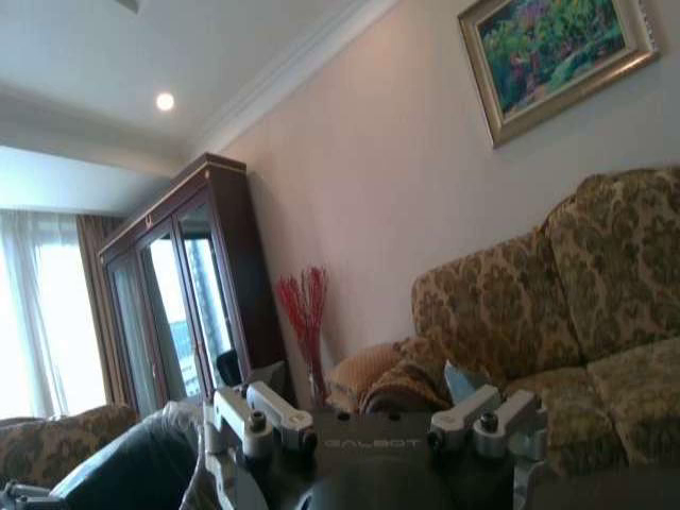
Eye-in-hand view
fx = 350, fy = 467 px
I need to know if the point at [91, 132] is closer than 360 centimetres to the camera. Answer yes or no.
yes
